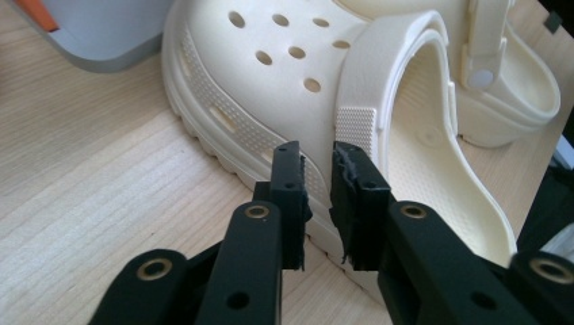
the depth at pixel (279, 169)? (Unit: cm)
8.8 centimeters
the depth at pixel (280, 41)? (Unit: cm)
14.3 centimeters
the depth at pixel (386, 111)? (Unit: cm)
11.5 centimeters
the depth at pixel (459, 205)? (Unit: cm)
18.1 centimeters
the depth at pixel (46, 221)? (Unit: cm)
14.3 centimeters
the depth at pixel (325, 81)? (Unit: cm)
13.3 centimeters
